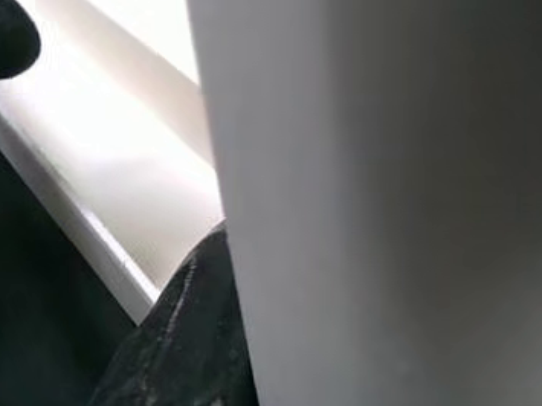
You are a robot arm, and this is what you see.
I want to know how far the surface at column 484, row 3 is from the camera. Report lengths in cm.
About 4 cm.
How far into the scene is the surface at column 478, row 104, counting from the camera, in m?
Its depth is about 0.04 m.
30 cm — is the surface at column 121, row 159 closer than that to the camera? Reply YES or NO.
YES
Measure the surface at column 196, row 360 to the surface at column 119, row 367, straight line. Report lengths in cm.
Straight line: 1 cm.
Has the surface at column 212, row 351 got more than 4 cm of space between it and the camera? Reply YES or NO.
YES
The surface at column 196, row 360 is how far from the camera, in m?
Looks like 0.06 m.
